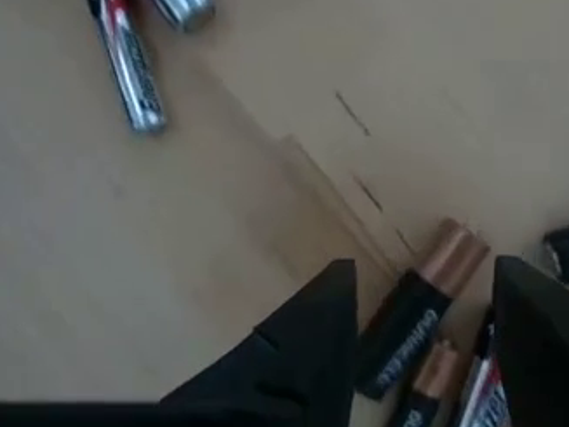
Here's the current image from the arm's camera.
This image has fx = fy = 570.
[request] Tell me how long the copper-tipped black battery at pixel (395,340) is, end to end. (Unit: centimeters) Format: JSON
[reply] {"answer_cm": 4.9}
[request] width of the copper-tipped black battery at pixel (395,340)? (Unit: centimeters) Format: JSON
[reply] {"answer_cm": 1.4}
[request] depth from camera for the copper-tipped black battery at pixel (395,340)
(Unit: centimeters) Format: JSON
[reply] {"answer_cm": 14.2}
